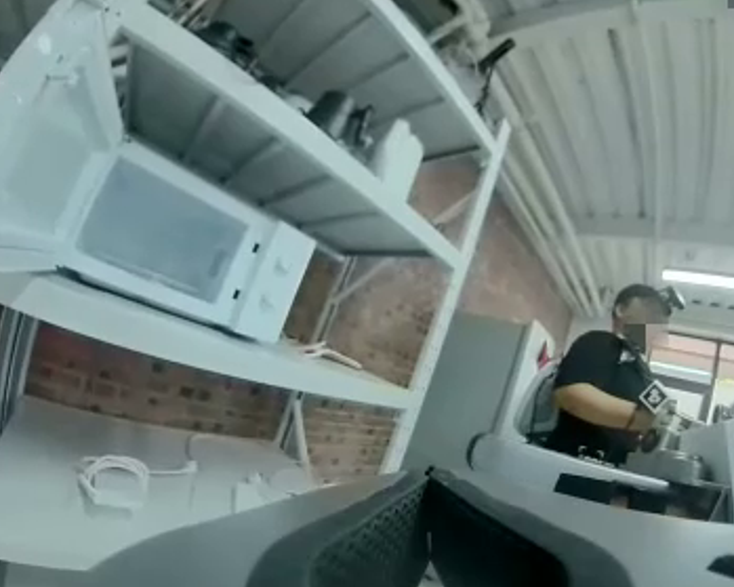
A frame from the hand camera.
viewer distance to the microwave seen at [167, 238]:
78.1 centimetres
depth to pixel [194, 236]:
82.2 centimetres
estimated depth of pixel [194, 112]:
64.6 centimetres
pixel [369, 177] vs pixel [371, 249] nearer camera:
pixel [369, 177]
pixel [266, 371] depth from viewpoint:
61.6 centimetres
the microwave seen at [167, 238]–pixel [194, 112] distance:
32.0 centimetres
